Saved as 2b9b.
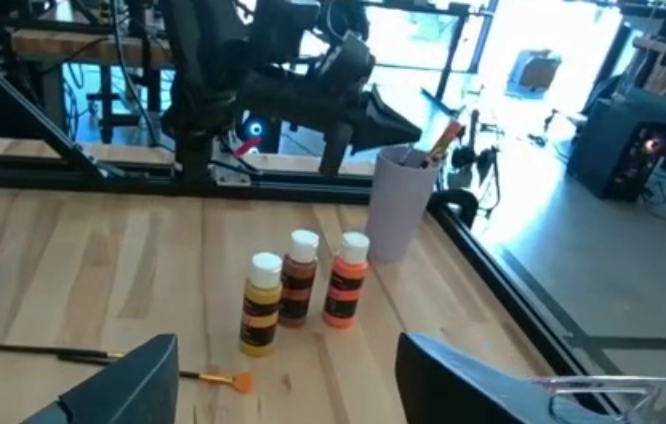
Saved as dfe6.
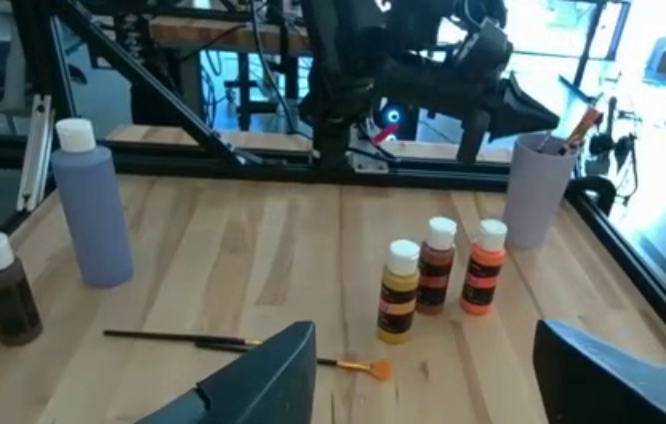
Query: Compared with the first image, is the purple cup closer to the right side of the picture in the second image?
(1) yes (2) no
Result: 1
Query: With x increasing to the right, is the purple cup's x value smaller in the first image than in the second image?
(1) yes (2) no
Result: 1
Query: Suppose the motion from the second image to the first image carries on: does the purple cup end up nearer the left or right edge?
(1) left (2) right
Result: 1
